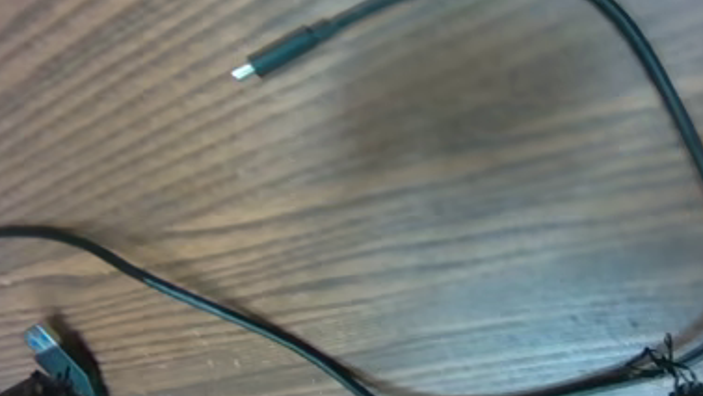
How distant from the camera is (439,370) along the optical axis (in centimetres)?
24.6

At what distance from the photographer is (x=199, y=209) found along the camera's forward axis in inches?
9.86

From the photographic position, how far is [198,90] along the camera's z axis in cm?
23.5

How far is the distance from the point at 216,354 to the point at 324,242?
77 mm

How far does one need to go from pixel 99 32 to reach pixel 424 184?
140 mm

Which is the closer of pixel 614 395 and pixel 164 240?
pixel 614 395

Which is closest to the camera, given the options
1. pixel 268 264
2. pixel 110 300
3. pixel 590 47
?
pixel 590 47

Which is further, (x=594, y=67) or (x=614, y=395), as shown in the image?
(x=614, y=395)

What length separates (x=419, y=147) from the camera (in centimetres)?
22.0

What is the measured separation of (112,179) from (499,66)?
16.4 centimetres

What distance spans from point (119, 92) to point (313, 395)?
0.493ft

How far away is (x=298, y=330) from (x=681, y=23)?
0.601 ft

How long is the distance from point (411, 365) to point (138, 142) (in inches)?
5.67

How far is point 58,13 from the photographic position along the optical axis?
9.45 inches

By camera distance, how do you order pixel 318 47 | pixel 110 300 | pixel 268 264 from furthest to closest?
1. pixel 110 300
2. pixel 268 264
3. pixel 318 47

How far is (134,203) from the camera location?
0.257 meters

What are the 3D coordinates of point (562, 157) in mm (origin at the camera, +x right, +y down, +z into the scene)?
(74, -14, 209)

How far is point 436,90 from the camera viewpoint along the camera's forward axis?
213 millimetres

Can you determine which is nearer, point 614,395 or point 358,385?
point 614,395

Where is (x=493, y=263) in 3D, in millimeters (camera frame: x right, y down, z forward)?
(54, 25, 226)

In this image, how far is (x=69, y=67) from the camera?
9.68 inches

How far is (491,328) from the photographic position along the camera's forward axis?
23.4 centimetres

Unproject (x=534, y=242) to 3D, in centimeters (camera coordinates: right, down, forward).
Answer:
(6.8, 1.6, 22.0)
